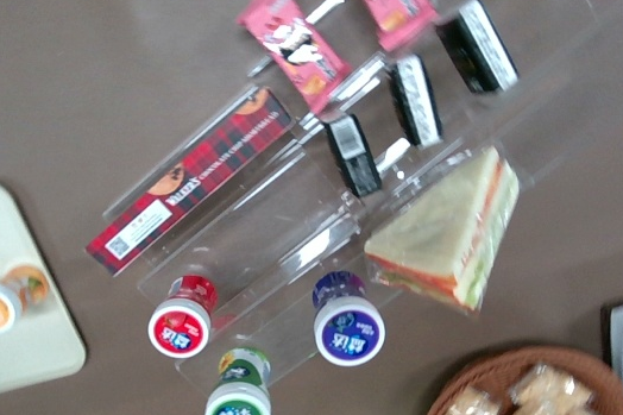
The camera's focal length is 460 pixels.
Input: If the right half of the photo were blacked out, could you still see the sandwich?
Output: No.
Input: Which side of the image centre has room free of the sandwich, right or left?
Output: Left.
